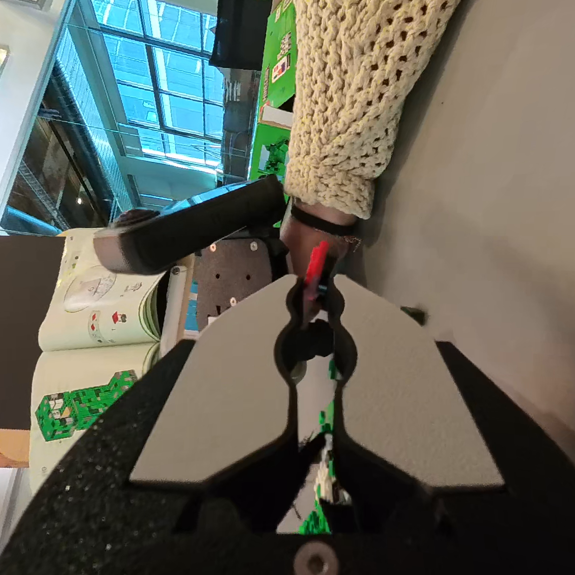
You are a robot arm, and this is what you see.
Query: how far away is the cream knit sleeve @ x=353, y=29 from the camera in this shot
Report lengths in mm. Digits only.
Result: 192
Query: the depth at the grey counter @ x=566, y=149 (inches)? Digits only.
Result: 4.2
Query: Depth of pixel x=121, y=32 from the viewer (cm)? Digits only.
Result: 454.3
